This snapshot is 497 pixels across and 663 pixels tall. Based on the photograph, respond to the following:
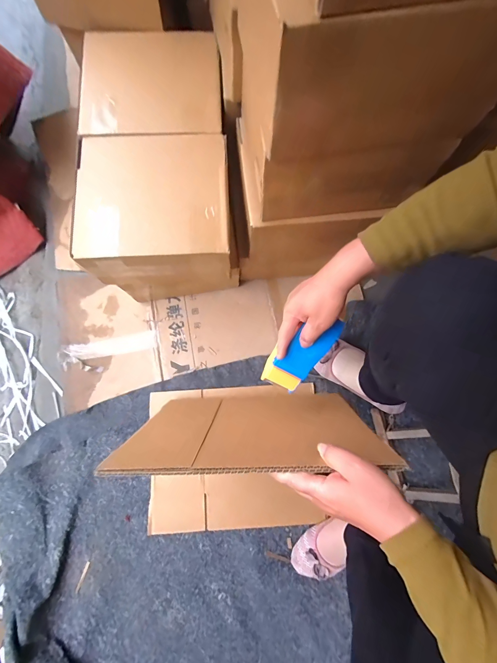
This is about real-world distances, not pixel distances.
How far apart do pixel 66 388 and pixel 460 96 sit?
0.870 metres

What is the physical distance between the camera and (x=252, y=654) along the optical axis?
1.972 feet

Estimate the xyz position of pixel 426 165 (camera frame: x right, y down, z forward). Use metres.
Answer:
(0.255, -0.237, 0.407)

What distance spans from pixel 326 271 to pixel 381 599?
456 millimetres

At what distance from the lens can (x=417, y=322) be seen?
0.342 m

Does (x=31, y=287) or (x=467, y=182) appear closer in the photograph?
(x=467, y=182)

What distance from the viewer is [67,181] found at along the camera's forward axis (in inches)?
30.82

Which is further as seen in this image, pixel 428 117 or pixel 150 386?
pixel 150 386

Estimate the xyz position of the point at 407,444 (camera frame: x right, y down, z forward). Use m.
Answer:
(0.364, 0.258, 0.649)

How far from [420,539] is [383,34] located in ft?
1.521

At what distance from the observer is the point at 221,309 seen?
0.737 meters

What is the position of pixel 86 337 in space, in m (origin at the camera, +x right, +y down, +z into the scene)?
(-0.408, 0.016, 0.716)

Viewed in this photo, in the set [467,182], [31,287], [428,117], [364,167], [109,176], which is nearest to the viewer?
[467,182]

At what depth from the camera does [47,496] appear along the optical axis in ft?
2.058

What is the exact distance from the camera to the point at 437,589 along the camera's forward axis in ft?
0.841

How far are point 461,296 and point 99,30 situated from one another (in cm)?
81.9

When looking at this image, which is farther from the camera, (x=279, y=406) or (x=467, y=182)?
(x=279, y=406)

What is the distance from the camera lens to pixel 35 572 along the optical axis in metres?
0.597

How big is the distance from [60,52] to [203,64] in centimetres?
72.7

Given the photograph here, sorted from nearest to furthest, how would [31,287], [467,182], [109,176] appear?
[467,182] < [109,176] < [31,287]

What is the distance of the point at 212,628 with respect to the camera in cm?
59.9

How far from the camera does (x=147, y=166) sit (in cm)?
52.2

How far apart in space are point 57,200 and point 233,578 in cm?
105.4
